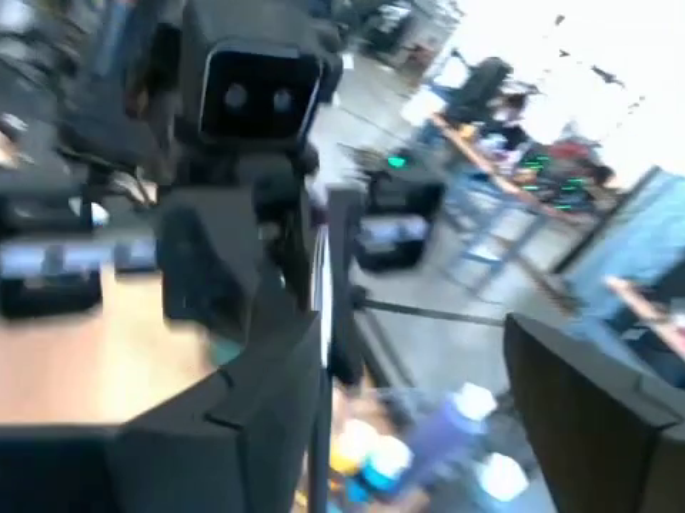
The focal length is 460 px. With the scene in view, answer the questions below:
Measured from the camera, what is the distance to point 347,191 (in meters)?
0.187

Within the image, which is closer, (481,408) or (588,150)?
(481,408)

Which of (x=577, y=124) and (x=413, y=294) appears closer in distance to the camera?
(x=413, y=294)

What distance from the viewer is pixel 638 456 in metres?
0.059

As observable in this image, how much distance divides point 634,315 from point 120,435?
10.771 ft

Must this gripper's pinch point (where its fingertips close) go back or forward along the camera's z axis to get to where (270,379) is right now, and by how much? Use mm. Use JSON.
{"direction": "back", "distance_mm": 36}

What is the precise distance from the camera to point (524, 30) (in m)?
4.260

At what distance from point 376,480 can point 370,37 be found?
549.7 cm

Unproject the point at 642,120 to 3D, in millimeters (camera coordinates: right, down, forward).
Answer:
(2540, -1153, 3710)

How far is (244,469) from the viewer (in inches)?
2.44

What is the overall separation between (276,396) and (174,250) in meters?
0.108

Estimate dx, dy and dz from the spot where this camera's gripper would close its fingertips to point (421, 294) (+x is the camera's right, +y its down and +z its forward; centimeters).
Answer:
(50.6, 22.9, 290.8)

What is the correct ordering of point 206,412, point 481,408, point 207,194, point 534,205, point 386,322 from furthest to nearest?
point 534,205, point 386,322, point 481,408, point 207,194, point 206,412

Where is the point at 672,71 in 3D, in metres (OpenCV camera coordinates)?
(2.711, -1.517, 3.573)

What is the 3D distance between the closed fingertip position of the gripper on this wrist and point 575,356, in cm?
3.8

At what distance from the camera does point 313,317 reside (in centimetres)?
10.1

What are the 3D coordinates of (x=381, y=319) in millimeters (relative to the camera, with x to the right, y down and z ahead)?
(215, 339, 2481)

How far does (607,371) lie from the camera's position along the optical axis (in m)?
0.072

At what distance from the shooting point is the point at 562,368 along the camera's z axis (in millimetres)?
78

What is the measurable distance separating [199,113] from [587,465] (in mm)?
164

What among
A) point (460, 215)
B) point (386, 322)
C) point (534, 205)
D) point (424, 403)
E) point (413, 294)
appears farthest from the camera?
point (460, 215)

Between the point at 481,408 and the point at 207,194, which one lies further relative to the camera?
the point at 481,408

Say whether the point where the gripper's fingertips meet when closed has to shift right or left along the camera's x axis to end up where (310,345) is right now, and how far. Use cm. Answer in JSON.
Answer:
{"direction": "left", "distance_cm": 2.4}

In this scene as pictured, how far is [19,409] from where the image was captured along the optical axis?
1.244ft

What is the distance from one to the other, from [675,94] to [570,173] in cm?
123.0

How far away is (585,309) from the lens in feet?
9.801

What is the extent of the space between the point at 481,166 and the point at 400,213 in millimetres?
3332
